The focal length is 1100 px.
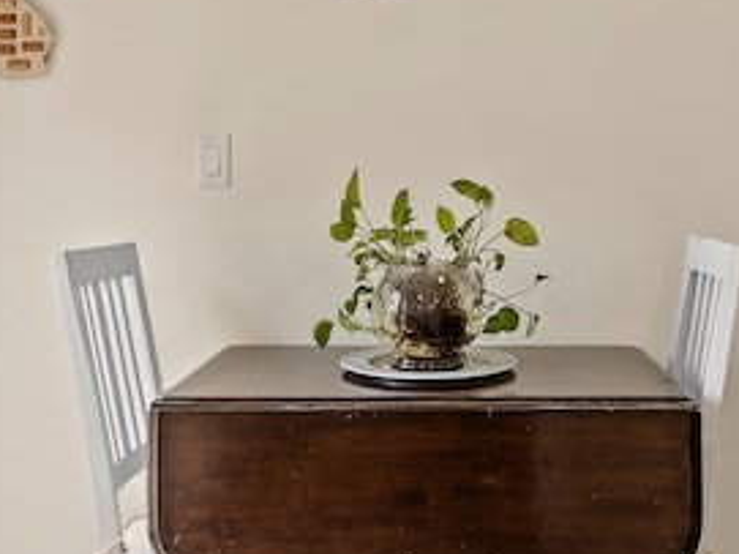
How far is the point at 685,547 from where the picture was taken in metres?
1.72

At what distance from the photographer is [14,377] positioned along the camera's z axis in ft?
7.97

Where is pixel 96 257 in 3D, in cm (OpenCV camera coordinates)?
(-49, -4, 203)

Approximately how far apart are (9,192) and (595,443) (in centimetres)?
138

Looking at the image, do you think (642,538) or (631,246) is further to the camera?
(631,246)

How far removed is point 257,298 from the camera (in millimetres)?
2363

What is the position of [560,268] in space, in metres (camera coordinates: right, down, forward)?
(0.40, -0.02, 2.30)

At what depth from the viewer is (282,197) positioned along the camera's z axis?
2340 mm

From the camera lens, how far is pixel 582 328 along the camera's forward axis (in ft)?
7.57

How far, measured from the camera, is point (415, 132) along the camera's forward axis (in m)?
2.31

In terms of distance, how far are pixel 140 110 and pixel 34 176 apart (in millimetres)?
270

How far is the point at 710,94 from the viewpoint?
224 centimetres

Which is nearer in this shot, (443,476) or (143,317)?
(443,476)

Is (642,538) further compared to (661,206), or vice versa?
(661,206)

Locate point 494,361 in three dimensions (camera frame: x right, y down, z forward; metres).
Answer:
(0.23, 0.15, 1.99)

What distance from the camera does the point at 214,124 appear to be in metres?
2.34

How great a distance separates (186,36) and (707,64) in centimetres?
110

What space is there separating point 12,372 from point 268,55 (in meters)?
0.87

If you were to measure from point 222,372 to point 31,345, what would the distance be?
61 centimetres

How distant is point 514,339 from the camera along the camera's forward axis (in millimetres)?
2312

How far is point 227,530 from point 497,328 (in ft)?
1.85
